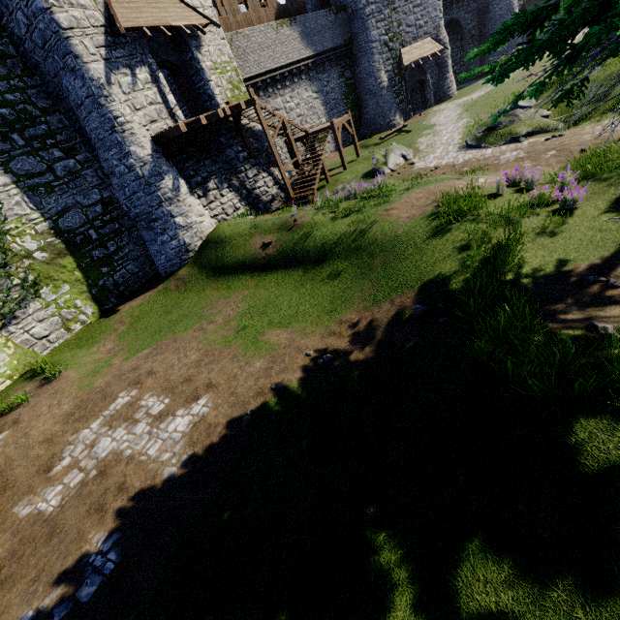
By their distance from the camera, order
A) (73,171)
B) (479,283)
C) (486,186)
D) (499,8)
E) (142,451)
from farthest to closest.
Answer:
1. (499,8)
2. (73,171)
3. (486,186)
4. (142,451)
5. (479,283)

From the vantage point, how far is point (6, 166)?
12.4 m

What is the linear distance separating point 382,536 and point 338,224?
10.3 meters

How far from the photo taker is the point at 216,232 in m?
15.6

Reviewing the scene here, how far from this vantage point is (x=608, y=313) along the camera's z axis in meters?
5.20

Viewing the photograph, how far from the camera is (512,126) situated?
1600cm

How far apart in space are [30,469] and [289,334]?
24.1ft

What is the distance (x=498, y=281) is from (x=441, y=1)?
38.2 meters

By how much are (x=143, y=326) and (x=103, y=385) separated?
13.0 ft

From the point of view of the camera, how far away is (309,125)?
27016mm

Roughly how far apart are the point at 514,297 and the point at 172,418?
7.93 metres

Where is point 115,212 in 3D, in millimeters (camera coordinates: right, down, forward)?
(-9927, -4976, 15844)

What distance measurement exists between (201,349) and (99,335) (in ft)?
22.8

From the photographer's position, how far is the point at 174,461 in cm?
651

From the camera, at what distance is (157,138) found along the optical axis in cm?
1409

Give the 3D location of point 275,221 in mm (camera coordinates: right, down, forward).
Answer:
(-1626, -4191, 14656)

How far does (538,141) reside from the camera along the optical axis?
1400cm

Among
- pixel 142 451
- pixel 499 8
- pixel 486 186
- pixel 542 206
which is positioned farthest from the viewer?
pixel 499 8

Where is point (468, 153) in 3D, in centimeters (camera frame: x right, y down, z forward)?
(853, -843, 1670)

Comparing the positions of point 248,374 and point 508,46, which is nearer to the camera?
point 248,374

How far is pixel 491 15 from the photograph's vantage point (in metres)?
34.9

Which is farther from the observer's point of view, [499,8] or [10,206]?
[499,8]

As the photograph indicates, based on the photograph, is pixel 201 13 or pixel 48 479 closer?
pixel 48 479
